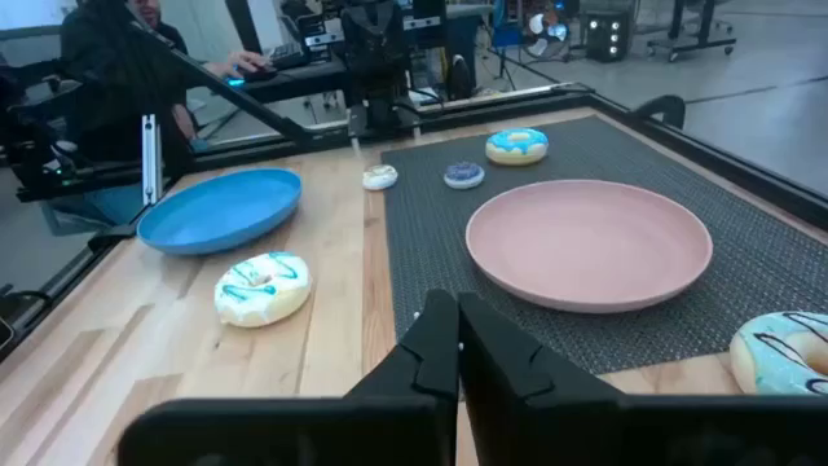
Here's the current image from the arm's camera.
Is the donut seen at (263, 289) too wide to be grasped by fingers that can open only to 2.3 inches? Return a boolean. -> true
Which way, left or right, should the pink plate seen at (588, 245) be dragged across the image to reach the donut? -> left
